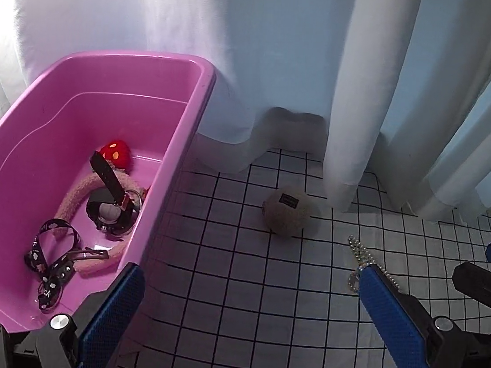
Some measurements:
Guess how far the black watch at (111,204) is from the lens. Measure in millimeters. 323 millimeters
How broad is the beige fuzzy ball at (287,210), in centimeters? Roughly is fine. 7 centimeters
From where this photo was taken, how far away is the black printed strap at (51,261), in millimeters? 306 millimeters
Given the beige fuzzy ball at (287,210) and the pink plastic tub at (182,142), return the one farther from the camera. the beige fuzzy ball
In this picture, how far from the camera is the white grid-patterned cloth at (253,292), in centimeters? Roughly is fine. 34 centimeters
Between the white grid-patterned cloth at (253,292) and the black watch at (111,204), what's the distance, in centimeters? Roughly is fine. 22 centimeters
